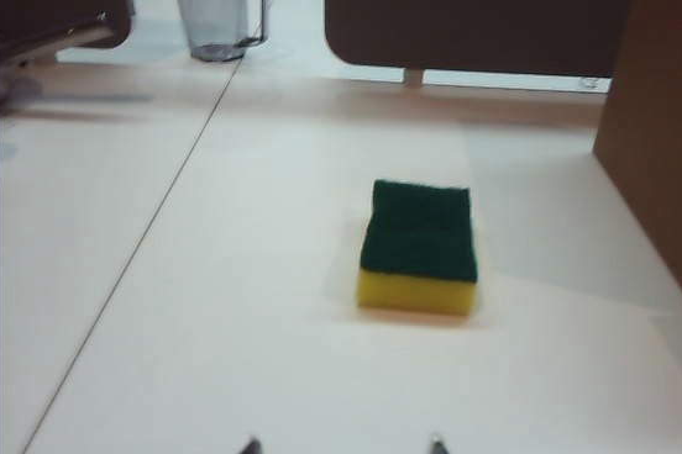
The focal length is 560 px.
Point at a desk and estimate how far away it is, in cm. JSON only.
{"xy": [241, 348], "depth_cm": 29.9}
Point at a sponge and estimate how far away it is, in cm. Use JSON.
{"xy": [420, 247], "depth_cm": 34.1}
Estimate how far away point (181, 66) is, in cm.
63.9
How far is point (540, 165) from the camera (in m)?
0.51
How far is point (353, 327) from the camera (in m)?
0.32
